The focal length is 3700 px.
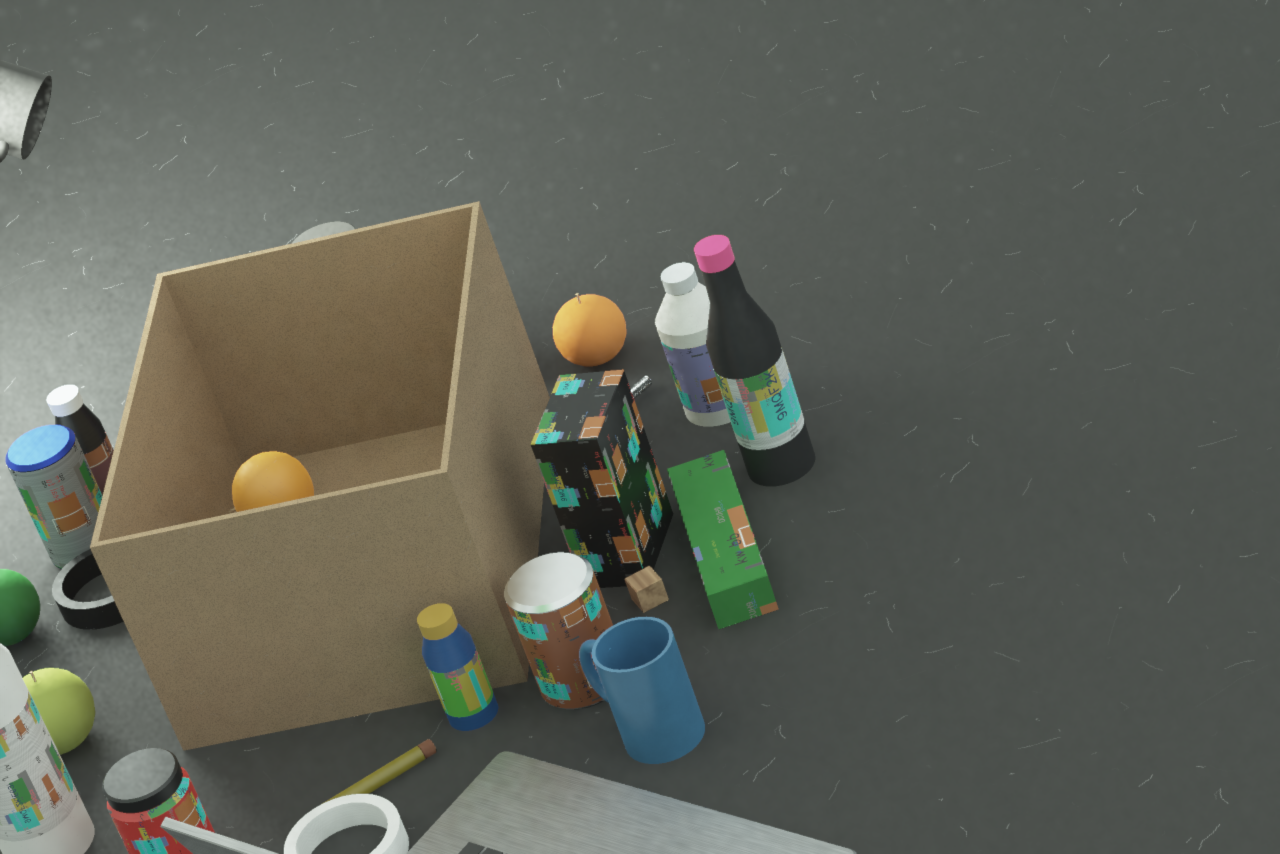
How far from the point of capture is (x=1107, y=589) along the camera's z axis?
291.8cm

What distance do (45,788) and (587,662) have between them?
448mm

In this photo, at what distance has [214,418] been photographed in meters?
3.345

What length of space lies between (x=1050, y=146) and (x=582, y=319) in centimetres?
48.4

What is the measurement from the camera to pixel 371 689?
303.9 cm

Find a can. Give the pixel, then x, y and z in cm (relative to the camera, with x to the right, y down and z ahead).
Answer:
[56, 489], at (-51.9, 5.6, 329.0)

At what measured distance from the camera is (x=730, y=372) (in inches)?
121.58

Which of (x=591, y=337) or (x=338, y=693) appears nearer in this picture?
(x=338, y=693)

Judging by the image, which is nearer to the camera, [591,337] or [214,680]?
[214,680]

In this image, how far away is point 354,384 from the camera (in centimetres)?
334.3

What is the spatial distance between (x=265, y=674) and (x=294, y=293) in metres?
0.410

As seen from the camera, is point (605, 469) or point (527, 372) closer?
point (605, 469)

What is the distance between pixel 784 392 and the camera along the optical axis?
3110 mm

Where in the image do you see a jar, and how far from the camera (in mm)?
(151, 799), 2886 mm

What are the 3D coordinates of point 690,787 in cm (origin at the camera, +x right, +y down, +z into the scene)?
(3.9, 27.9, 286.5)

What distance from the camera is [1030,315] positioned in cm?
325.3

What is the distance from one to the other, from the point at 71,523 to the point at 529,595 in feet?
1.860

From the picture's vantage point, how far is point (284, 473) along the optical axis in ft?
10.193

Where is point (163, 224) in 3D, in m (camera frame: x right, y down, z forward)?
(-0.492, -0.209, 3.820)
